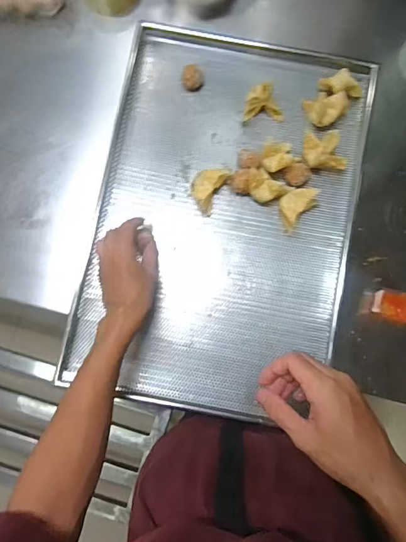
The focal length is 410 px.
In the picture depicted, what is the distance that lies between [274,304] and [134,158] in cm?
33.9

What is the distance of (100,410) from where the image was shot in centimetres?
48.1

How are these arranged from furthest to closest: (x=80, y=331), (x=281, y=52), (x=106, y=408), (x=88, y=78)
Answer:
(x=88, y=78) → (x=281, y=52) → (x=80, y=331) → (x=106, y=408)

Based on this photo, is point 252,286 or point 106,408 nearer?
point 106,408

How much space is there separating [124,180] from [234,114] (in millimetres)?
225

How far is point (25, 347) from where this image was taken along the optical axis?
1707 mm

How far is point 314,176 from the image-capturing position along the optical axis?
702 millimetres

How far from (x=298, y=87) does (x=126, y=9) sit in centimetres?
36.2

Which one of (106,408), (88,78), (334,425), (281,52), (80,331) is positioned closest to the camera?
(334,425)

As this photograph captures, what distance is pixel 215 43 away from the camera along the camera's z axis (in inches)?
28.94

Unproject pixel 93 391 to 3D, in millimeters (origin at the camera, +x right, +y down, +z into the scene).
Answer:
(-126, 139, 472)

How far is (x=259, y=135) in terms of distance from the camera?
706mm

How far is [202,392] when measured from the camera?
651mm

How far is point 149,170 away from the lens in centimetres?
69.4

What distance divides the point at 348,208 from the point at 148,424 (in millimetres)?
589

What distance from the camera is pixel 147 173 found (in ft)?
2.272

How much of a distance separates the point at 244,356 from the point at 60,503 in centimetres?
34.3

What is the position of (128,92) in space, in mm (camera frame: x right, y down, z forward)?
(-128, -308, 708)

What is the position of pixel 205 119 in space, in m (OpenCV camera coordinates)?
(0.004, -0.263, 0.714)

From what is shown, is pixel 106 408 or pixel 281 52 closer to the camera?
pixel 106 408

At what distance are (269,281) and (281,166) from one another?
0.622 feet

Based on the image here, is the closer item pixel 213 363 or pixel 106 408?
pixel 106 408

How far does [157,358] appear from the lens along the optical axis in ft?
2.160
